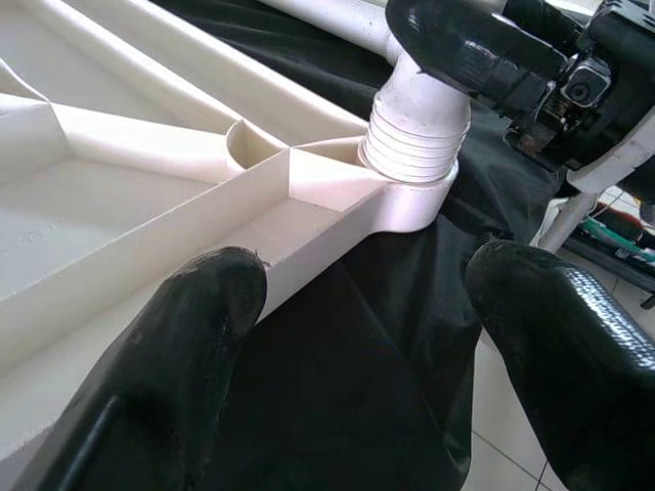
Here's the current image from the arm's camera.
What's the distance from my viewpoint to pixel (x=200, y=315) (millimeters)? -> 68 millimeters
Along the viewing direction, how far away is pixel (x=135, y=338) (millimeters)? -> 61 millimeters
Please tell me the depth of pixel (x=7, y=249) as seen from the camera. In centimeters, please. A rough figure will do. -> 19 centimeters
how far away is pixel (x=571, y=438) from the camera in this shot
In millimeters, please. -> 65 millimeters
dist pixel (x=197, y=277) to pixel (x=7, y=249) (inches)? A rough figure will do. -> 7 inches
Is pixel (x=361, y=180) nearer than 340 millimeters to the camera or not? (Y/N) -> Y
